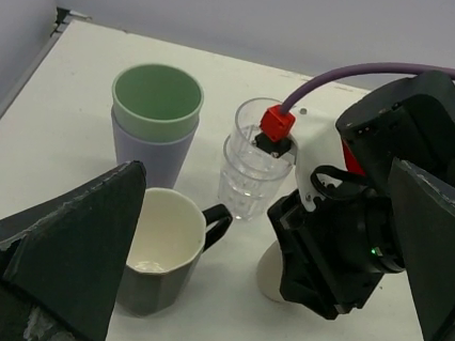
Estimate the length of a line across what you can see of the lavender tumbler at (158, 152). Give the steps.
Real size ≈ 7.0 cm
Opposite edges: (114, 146), (185, 156)
Size in the image = sqrt((185 - 114)^2 + (156 - 146)^2) = 72 px
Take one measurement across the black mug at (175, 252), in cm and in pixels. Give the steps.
Real size ≈ 10.7 cm
Opposite edges: (160, 309), (190, 200)
Size in the image = sqrt((190 - 160)^2 + (309 - 200)^2) = 113 px
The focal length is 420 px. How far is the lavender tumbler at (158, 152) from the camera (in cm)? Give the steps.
Distance = focal length * real size / size in the image = 420 * 7.0 / 72 = 40.8 cm
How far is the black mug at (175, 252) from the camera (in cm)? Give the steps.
Distance = focal length * real size / size in the image = 420 * 10.7 / 113 = 39.8 cm
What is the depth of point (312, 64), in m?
0.82
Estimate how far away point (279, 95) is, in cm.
71.8
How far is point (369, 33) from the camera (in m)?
0.77
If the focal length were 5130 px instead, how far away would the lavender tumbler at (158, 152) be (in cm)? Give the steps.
Distance = focal length * real size / size in the image = 5130 * 7.0 / 72 = 498.8 cm
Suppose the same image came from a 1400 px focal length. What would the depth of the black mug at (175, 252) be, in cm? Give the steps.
Distance = focal length * real size / size in the image = 1400 * 10.7 / 113 = 132.6 cm
